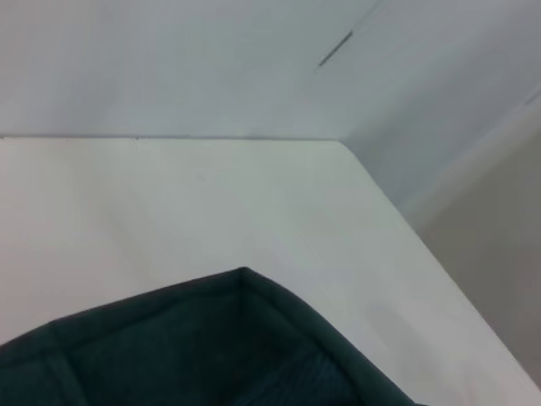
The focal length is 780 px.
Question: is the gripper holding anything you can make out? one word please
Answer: unclear

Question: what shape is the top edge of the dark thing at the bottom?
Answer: a blunt peak sloping down on both sides

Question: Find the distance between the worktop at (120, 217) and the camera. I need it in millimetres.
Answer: I'd say 539 millimetres.

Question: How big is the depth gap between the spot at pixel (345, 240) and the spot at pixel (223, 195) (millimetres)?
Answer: 105 millimetres behind.

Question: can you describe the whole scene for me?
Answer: a dark green-blue piece of what looks like fabric with a thick edge fills the bottom of the view, in front of a plain pale surface. behind that there's a light grey-white area with a short dark mark on it, and a greyer area off to the right. nothing else stands out.

